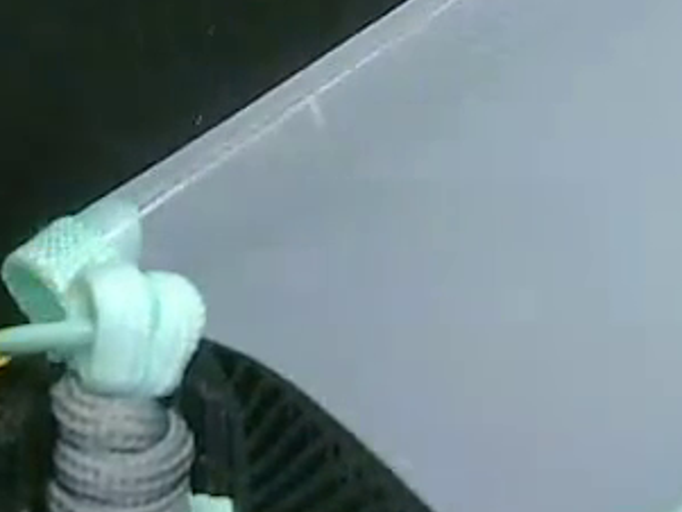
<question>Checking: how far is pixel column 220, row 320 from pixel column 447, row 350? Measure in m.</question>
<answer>0.05</answer>
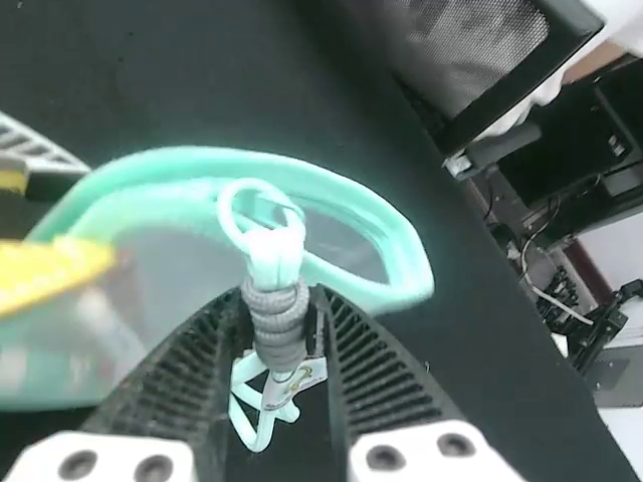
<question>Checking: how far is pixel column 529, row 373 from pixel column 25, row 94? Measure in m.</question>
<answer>0.50</answer>
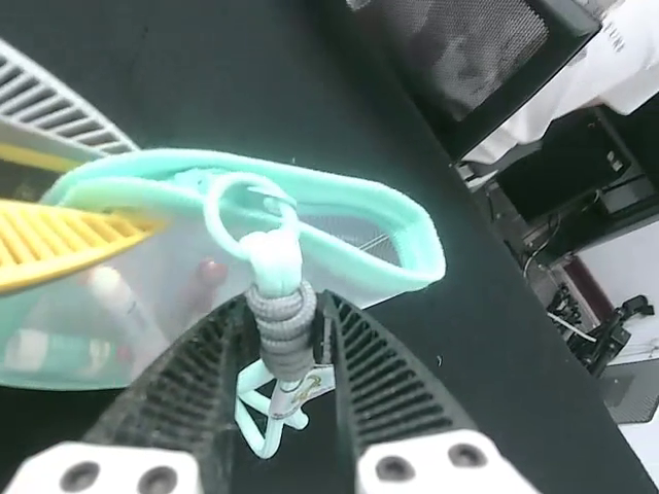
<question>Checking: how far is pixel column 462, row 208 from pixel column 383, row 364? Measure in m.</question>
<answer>0.43</answer>
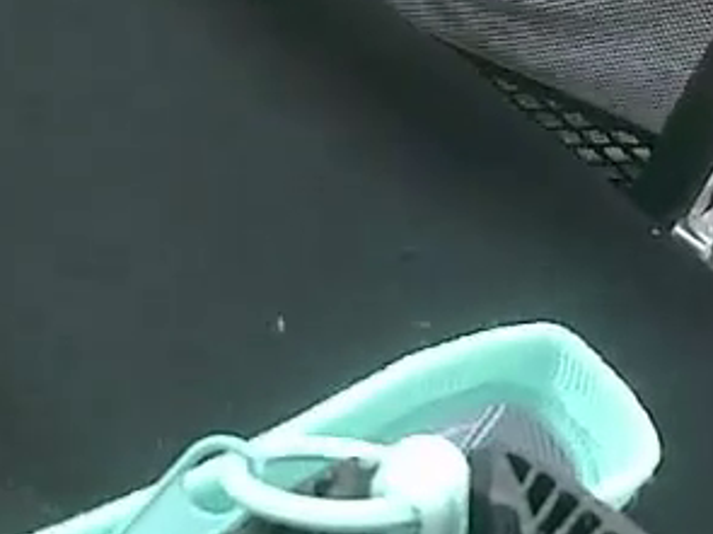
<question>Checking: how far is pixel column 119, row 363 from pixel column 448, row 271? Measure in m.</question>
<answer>0.14</answer>
